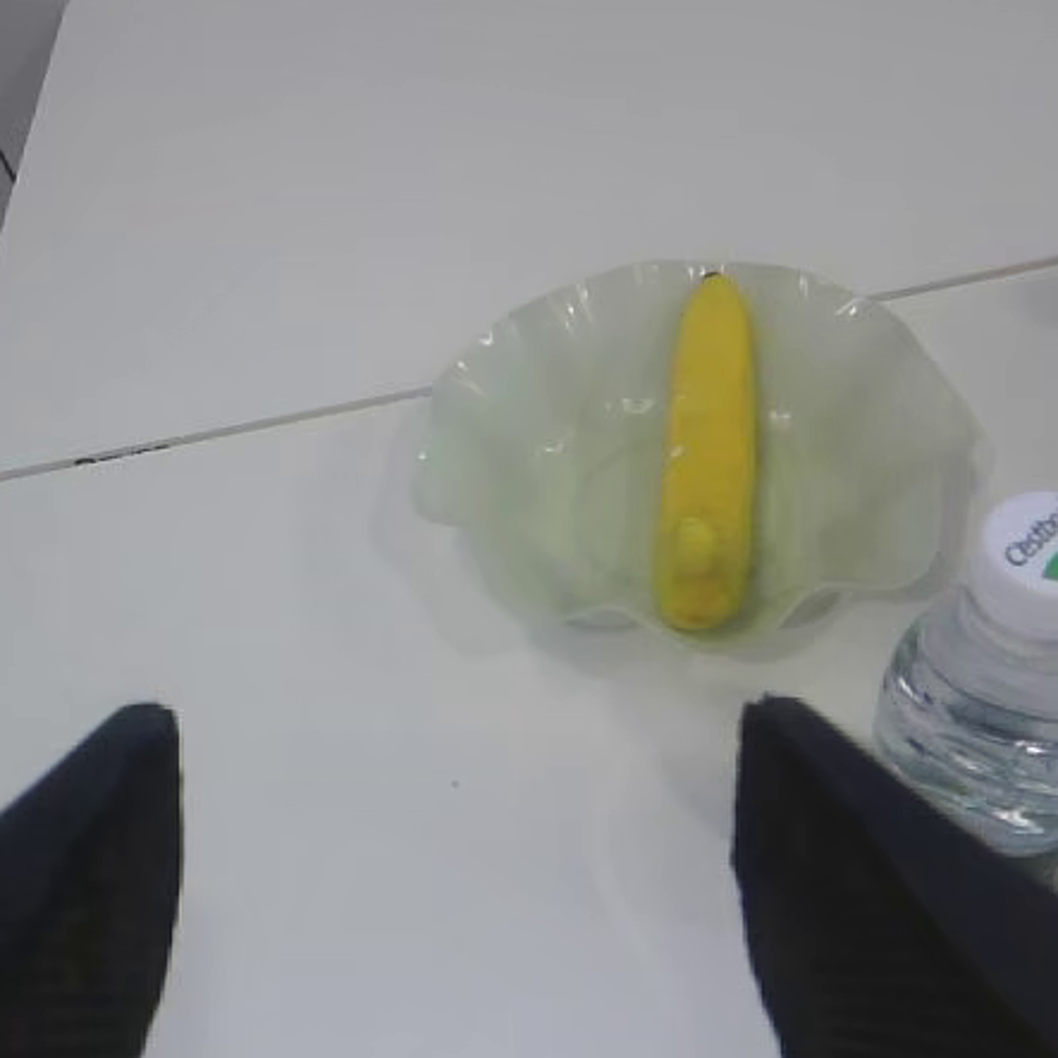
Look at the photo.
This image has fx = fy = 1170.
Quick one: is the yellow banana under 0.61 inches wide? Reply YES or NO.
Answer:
NO.
